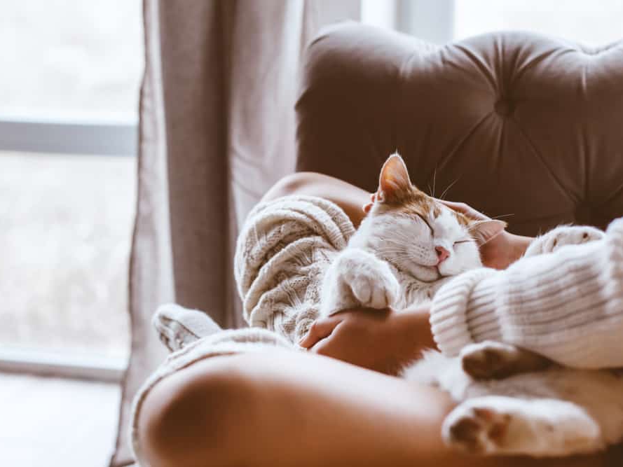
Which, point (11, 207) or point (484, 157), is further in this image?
point (11, 207)

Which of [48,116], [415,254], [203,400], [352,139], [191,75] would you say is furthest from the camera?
[48,116]

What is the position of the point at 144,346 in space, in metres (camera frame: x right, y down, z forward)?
(-0.39, 0.26, 1.52)

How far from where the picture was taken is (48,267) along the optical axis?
197 centimetres

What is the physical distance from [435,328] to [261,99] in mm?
858

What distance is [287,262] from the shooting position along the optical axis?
92cm

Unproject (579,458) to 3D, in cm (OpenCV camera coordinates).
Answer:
(20, 17, 50)

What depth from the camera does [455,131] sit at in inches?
38.6

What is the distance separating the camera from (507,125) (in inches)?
38.7

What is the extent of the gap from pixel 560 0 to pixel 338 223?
0.76m

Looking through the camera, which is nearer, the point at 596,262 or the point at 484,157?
the point at 596,262

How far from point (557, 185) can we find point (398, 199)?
253mm

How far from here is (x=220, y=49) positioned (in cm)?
140

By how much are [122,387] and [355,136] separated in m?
0.87

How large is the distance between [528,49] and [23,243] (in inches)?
61.7

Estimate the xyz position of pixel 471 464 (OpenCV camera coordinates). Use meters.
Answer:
(0.12, 0.17, 0.49)

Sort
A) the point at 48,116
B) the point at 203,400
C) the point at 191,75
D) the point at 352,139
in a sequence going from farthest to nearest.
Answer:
the point at 48,116, the point at 191,75, the point at 352,139, the point at 203,400

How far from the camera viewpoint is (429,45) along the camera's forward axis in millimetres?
1090

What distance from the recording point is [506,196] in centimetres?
94

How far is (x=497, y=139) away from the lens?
0.97m

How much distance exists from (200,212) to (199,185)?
6cm

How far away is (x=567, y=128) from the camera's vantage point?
3.12ft

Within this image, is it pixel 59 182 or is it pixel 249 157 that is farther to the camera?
pixel 59 182
